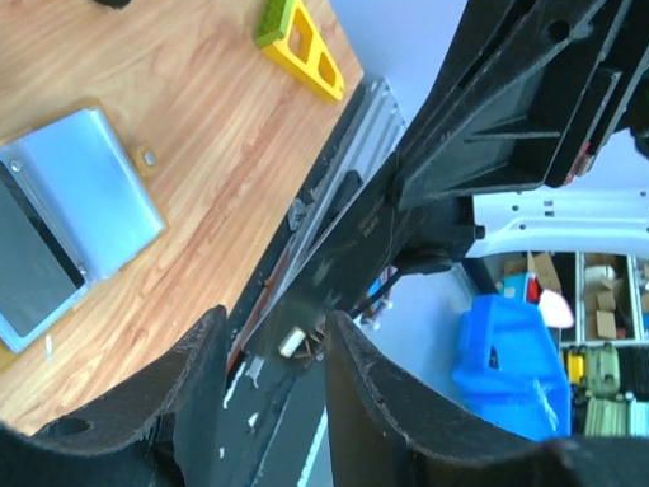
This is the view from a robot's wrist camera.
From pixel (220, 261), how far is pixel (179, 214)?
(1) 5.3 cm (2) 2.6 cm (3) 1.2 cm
1
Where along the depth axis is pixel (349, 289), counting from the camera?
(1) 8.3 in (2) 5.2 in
1
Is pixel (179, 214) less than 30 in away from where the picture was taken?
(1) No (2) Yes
2
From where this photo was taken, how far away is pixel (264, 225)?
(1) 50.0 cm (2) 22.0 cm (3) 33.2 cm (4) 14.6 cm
1
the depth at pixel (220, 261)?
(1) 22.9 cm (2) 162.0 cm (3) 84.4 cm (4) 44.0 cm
4
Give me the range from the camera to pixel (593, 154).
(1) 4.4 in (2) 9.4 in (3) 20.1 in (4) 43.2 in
2
